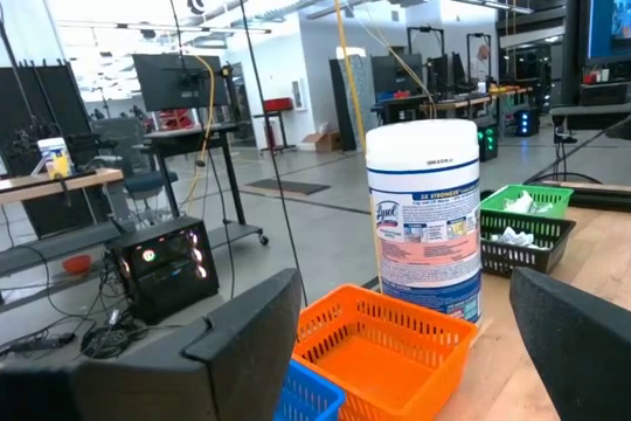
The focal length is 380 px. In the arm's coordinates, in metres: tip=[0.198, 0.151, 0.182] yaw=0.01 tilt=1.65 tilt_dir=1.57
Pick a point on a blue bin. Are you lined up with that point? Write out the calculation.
Blue bin: at (312, 399)
Going straight down, the gripper lands: below the image
Offset right in the image ≈ -0.070 m
Offset up in the image ≈ 0.126 m
Image right, in the arm's axes = (cos(yaw), sin(yaw)) = (cos(0.01), sin(0.01)) = (1.000, 0.010)
Image up, in the arm's axes = (-sin(yaw), cos(yaw)) = (-0.010, 1.000)
Move = offset right * image right + offset up * image up = -0.070 * (1.000, 0.010) + 0.126 * (-0.010, 1.000) = (-0.071, 0.125) m
New position = tip + move = (0.198, 0.151) + (-0.071, 0.125) = (0.127, 0.276) m
Distance to move = sqrt((-0.071)^2 + 0.125^2) = 0.144 m
Lined up (within 0.02 m)? 0.144 >= 0.02, so no
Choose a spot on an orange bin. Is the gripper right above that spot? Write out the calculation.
Orange bin: at (387, 346)
Going straight down, the gripper lands: below the image
Offset right in the image ≈ -0.016 m
Offset up in the image ≈ 0.227 m
Image right, in the arm's axes = (cos(yaw), sin(yaw)) = (cos(0.01), sin(0.01)) = (1.000, 0.010)
Image up, in the arm's axes = (-sin(yaw), cos(yaw)) = (-0.010, 1.000)
Move = offset right * image right + offset up * image up = -0.016 * (1.000, 0.010) + 0.227 * (-0.010, 1.000) = (-0.018, 0.227) m
New position = tip + move = (0.198, 0.151) + (-0.018, 0.227) = (0.180, 0.378) m
Distance to move = sqrt((-0.018)^2 + 0.227^2) = 0.228 m
Lined up (within 0.02 m)? 0.228 >= 0.02, so no
